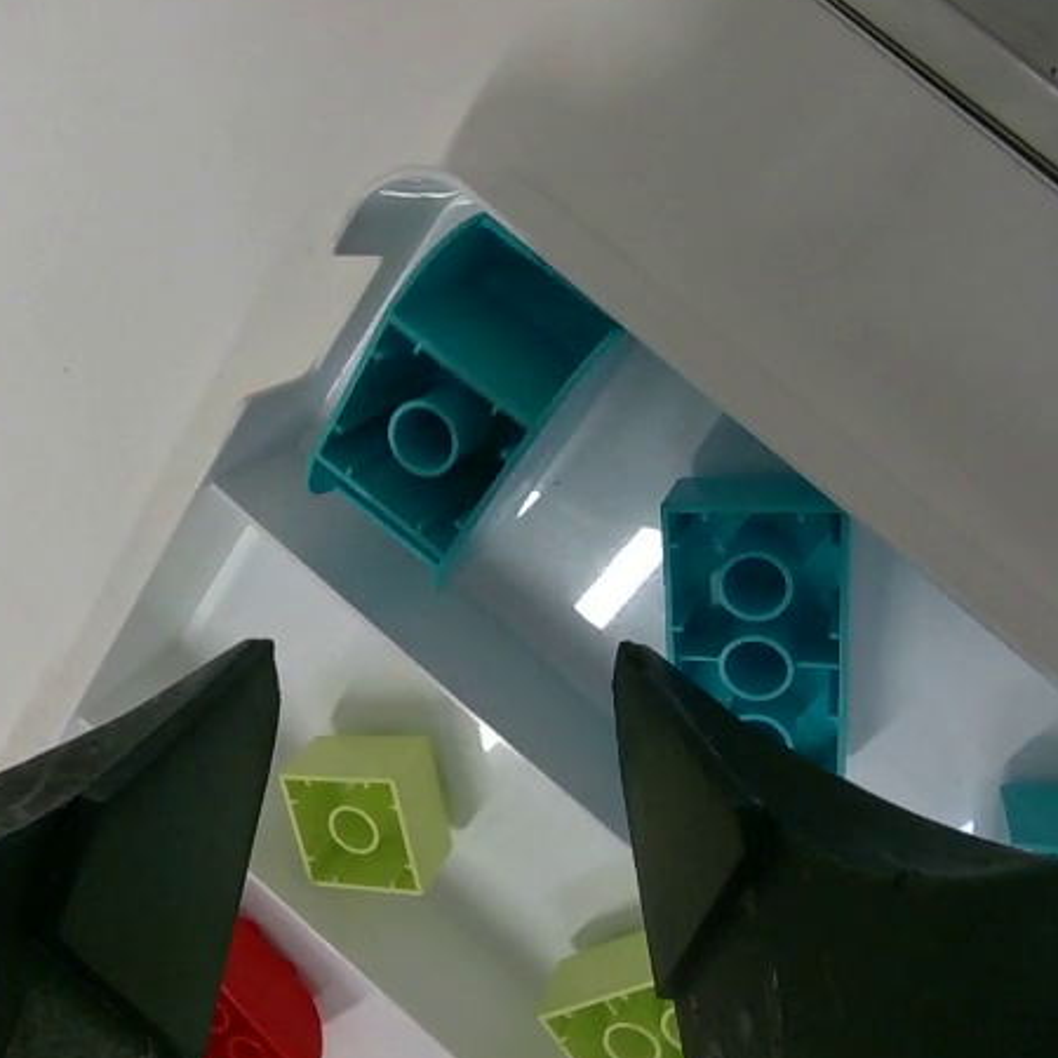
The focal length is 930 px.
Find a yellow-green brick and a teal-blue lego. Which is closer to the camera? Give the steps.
Yellow-green brick: pixel (367, 805), depth ≈ 21.6 cm
Teal-blue lego: pixel (753, 546), depth ≈ 16.2 cm
Comparison: 16.2 < 21.6
Closer: teal-blue lego
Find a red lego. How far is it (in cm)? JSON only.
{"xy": [266, 1028], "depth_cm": 25.2}
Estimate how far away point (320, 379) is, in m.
0.20
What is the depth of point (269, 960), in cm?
26.5
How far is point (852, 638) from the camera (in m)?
0.18
